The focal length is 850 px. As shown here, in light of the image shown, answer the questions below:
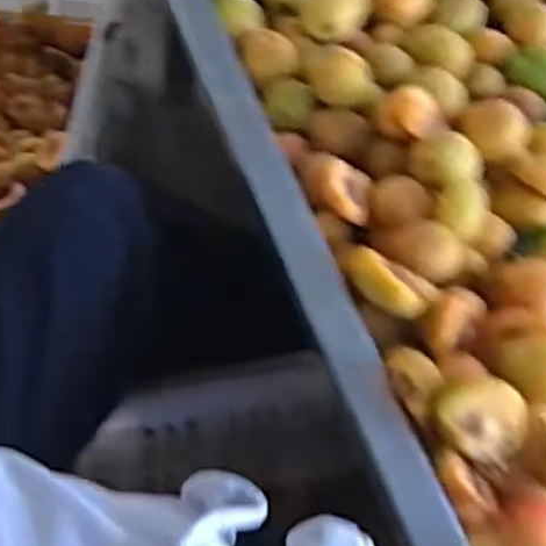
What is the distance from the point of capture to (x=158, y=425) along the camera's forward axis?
684 mm

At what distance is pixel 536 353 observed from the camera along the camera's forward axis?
0.487 meters

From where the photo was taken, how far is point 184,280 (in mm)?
663

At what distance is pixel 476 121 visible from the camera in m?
0.586

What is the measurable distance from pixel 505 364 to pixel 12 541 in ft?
0.957

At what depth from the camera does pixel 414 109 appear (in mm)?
558

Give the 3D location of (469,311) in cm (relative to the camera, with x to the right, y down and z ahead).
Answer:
(10.9, 2.1, 49.7)

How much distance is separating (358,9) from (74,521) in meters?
0.442

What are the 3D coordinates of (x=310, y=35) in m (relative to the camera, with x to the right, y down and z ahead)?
(0.027, -0.177, 0.630)

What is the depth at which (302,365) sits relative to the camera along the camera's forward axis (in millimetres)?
668

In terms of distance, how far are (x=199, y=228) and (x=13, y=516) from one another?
1.215ft

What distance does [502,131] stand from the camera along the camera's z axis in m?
0.578

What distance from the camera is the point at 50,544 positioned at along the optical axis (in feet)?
1.050

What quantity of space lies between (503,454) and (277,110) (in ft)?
0.910

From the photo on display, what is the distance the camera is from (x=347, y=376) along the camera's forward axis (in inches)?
18.54

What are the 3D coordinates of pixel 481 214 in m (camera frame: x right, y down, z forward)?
(0.126, -0.037, 0.541)
